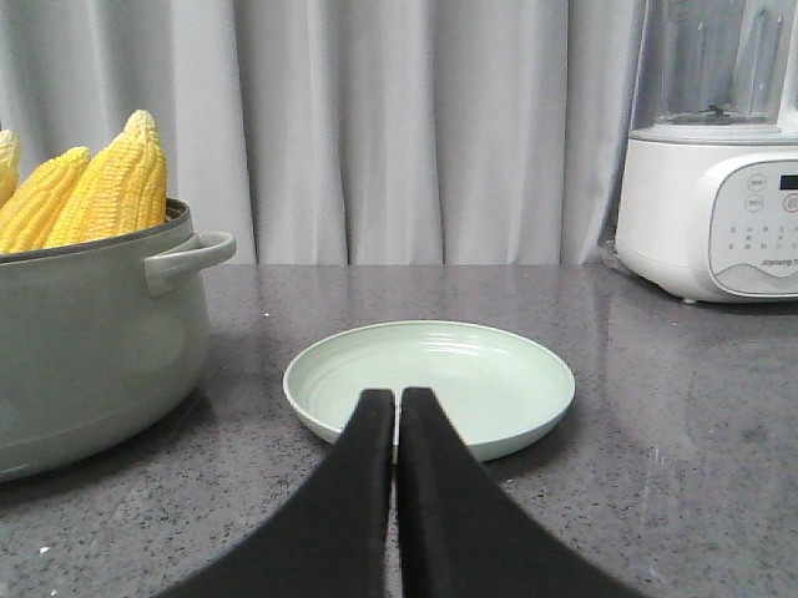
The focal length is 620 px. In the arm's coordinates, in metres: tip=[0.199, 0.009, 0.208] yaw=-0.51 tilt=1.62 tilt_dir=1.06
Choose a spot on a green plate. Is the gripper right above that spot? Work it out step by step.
Green plate: pixel (486, 375)
Going straight down, the gripper lands: below the picture
Offset right in the picture ~ 0.065 m
Offset up in the picture ~ 0.311 m
Picture right, in the arm's axes = (cos(yaw), sin(yaw)) = (cos(-0.51), sin(-0.51)) = (0.873, -0.488)
Picture up, in the arm's axes = (-sin(yaw), cos(yaw)) = (0.488, 0.873)
Move = offset right * picture right + offset up * picture up = 0.065 * (0.873, -0.488) + 0.311 * (0.488, 0.873) = (0.209, 0.240) m
New position = tip + move = (0.199, 0.009) + (0.209, 0.240) = (0.408, 0.249) m
Distance to move = sqrt(0.209**2 + 0.240**2) = 0.318 m
Lined up (within 0.02 m)? 0.318 >= 0.02, so no
